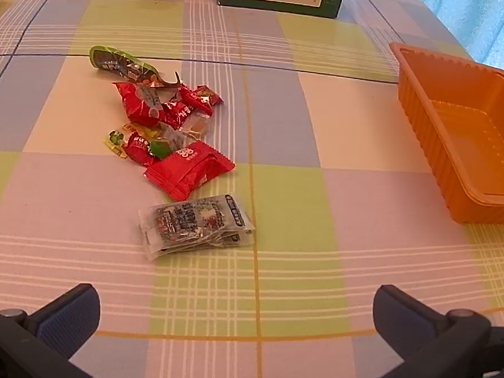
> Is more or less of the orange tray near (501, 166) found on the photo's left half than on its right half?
less
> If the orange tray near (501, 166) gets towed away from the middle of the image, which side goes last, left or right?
left
